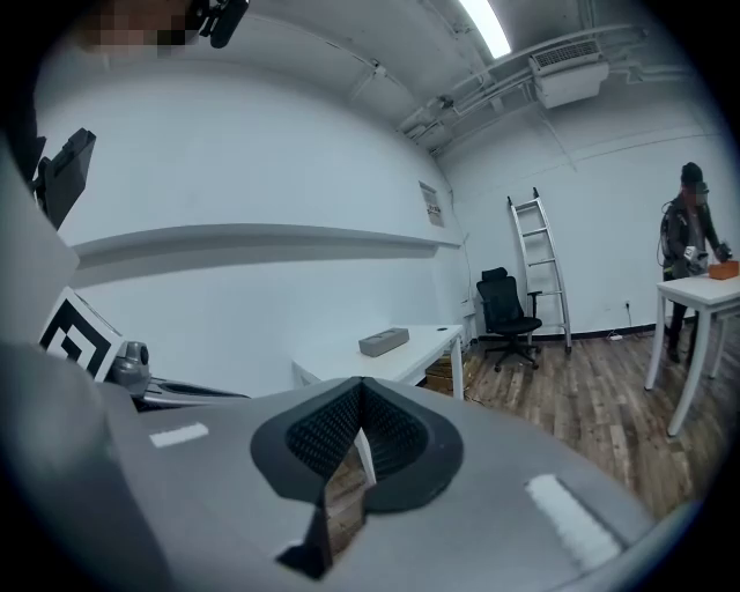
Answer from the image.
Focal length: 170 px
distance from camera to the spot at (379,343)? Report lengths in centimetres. Roughly 79.6 centimetres
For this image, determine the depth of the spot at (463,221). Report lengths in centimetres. Roughly 243.2 centimetres
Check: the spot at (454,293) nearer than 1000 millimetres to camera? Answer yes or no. No
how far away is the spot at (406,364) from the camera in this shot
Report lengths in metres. Roughly 0.630 metres
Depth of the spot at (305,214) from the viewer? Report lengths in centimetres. Roughly 93.6 centimetres
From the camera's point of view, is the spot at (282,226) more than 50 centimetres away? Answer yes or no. Yes
